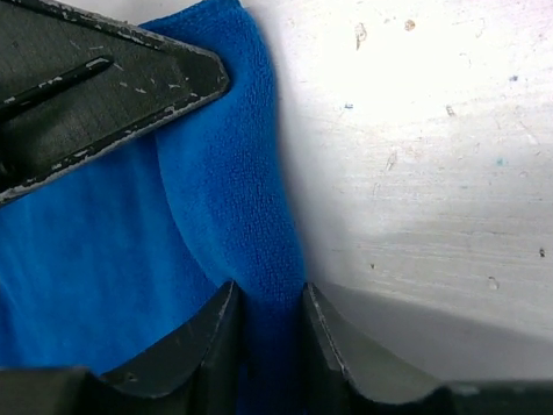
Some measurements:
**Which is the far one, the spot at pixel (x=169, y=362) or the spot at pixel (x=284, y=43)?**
The spot at pixel (x=284, y=43).

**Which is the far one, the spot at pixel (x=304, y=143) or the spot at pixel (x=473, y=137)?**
The spot at pixel (x=304, y=143).

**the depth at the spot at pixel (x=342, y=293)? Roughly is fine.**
15 cm.

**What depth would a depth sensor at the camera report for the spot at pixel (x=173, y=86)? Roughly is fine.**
14 cm.

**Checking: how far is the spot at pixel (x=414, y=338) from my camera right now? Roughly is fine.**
13 cm.

